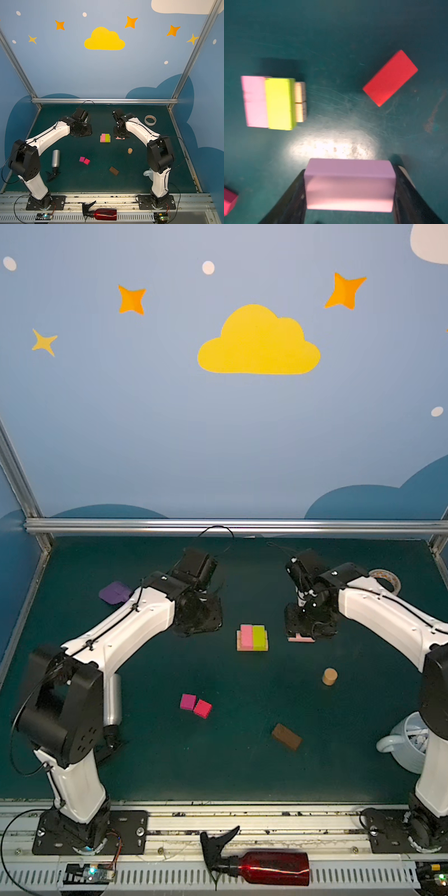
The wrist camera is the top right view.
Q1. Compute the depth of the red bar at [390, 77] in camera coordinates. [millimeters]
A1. Roughly 148 millimeters.

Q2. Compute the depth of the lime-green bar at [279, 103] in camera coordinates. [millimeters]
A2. Roughly 153 millimeters.

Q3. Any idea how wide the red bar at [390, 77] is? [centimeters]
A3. Close to 3 centimeters.

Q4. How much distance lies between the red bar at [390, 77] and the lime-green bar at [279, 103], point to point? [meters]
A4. approx 0.14 meters

